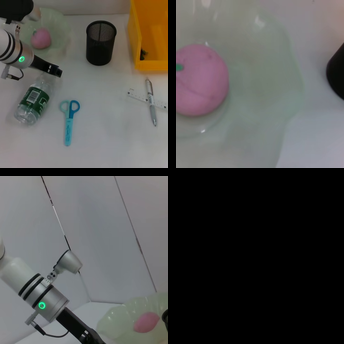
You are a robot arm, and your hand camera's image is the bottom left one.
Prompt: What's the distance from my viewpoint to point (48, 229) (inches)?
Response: Somewhere near 40.0 in.

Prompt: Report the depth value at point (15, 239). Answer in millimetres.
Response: Depth: 954 mm.

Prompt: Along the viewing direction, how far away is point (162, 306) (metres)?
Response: Roughly 0.653 m from the viewpoint.

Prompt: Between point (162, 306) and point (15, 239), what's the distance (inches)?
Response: Approximately 22.9 in.

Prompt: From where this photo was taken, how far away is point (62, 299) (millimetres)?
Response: Maybe 488 mm.

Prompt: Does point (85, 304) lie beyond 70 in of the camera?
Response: No

